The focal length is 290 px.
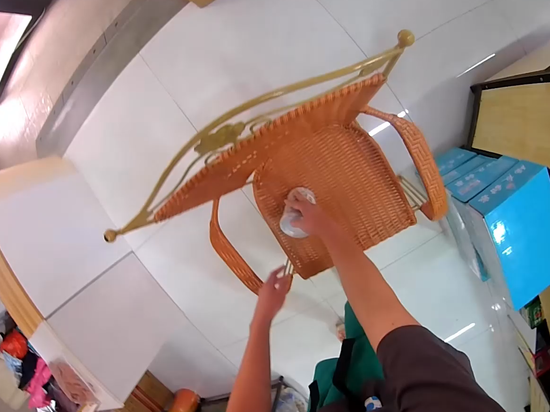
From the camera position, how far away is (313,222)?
0.643 m

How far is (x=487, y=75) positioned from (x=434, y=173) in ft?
2.877

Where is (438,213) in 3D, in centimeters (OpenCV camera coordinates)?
(38.9, 1.3, 61.4)

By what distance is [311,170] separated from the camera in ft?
2.668

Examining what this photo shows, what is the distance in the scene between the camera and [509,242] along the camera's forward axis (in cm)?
54.9

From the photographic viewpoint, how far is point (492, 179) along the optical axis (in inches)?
25.56

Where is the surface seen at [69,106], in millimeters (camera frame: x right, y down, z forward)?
(-1322, -669, 1452)

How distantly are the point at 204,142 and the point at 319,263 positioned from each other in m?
0.722

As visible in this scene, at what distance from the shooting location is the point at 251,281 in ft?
2.348

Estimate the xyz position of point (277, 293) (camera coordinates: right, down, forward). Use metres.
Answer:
(0.006, 0.193, 0.621)

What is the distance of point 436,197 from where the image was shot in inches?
23.06

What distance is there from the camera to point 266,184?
0.843m

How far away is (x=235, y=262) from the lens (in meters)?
0.697

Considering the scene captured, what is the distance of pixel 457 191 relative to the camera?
77.0 cm

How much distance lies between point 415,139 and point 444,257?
105.2 centimetres
